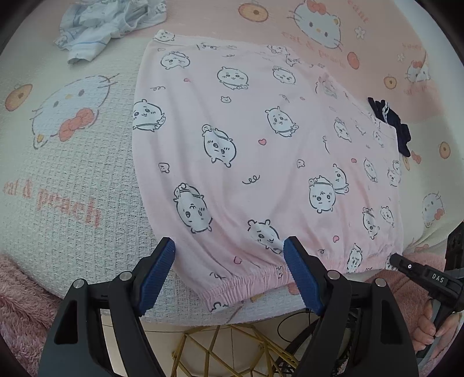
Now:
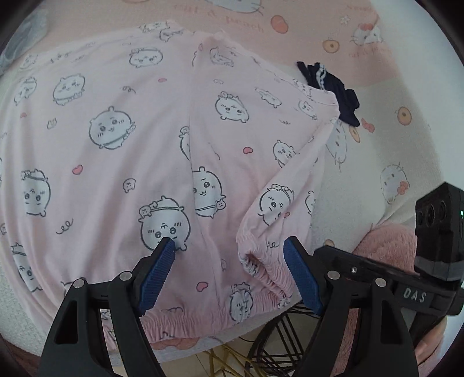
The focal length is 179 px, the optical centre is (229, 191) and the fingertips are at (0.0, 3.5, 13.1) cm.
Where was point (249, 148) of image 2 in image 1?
[354, 159]
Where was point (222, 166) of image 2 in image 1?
[343, 167]
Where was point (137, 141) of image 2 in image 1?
[303, 137]
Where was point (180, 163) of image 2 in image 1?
[326, 158]
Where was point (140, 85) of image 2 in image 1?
[290, 97]
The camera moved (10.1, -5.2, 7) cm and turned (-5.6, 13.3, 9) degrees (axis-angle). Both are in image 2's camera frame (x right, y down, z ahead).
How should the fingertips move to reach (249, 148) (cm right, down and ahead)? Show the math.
In image 1: (354, 159)
Lens distortion: too large to triangulate
Depth ≈ 17.7 cm
Right of the camera = (x − centre x) × depth / focal length = (249 − 229) × 17.7 / 179 = 2.0 cm
Down from the camera = (y − centre y) × depth / focal length = (148 − 191) × 17.7 / 179 = -4.3 cm
Offset = (right, down, depth) − fingertips = (2.0, -4.3, 17.7) − (0.0, 3.5, 13.1) = (2.0, -7.8, 4.6) cm
Would closing now pinch that exact spot? no
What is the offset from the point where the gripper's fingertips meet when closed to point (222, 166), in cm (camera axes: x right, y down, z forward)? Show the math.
In image 1: (343, 167)
Lens distortion: too large to triangulate
Depth ≈ 15.8 cm
Right of the camera = (x − centre x) × depth / focal length = (222 − 229) × 15.8 / 179 = -0.6 cm
Down from the camera = (y − centre y) × depth / focal length = (166 − 191) × 15.8 / 179 = -2.2 cm
Offset = (right, down, depth) − fingertips = (-0.6, -2.2, 15.8) − (0.0, 3.5, 13.1) = (-0.6, -5.7, 2.7) cm
Would closing now pinch that exact spot? no
